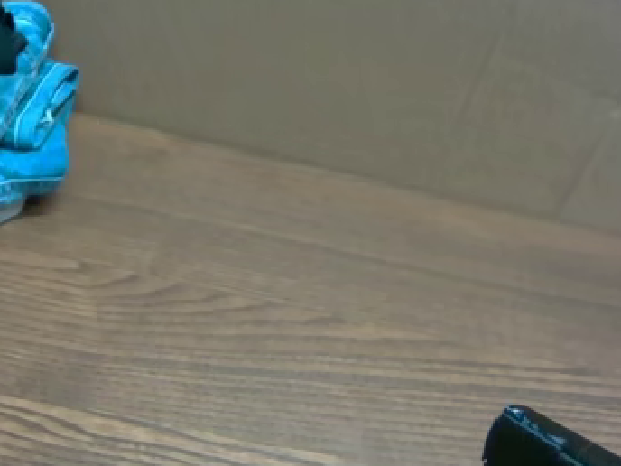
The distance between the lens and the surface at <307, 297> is 0.43m.
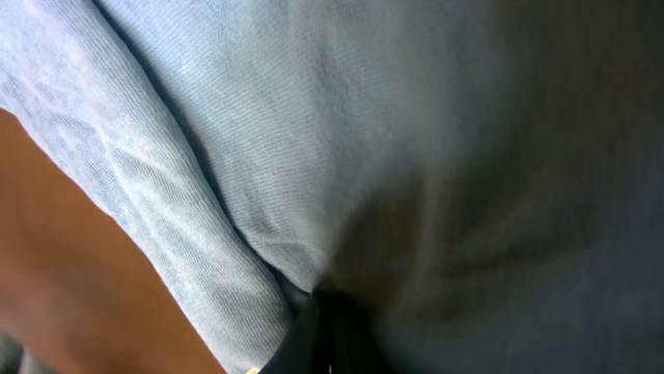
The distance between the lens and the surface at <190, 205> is 0.11m.
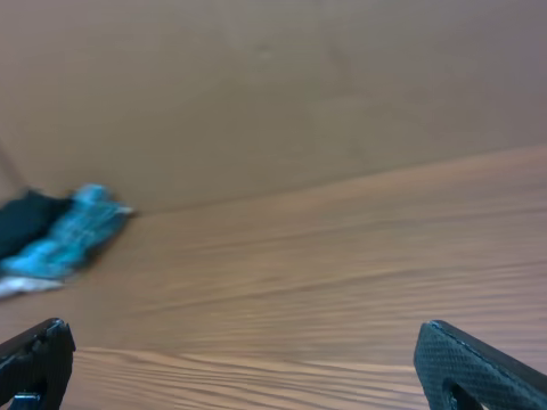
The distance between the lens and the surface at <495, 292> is 0.33m.
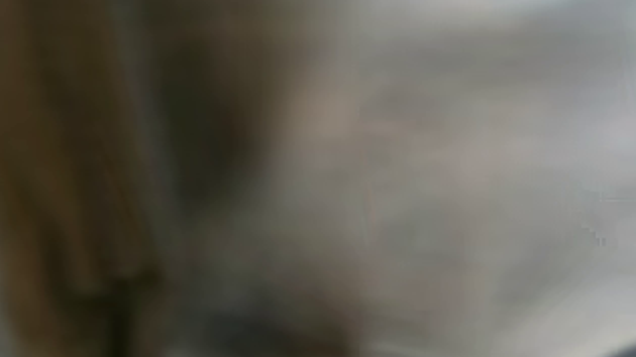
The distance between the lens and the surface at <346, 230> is 0.11m.
